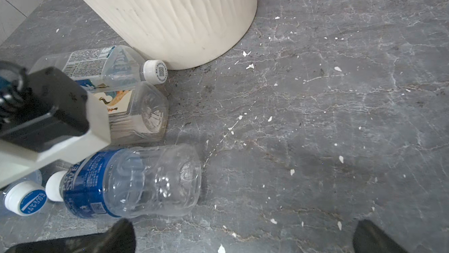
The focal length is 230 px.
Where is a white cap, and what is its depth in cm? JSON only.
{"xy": [25, 200], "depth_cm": 24.4}
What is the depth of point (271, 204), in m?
0.222
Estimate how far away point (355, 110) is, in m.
0.246
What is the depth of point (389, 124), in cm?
23.2
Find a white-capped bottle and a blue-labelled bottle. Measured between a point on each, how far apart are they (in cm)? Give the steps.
White-capped bottle: pixel (110, 68), depth ≈ 27.9 cm
Blue-labelled bottle: pixel (119, 188), depth ≈ 21.3 cm
Gap across the image ≈ 12.4 cm
Depth gap = 27.9 − 21.3 = 6.6 cm
Straight-line distance = √(gap across the image² + depth gap²) = √(12.4² + 6.6²) = 14.0 cm
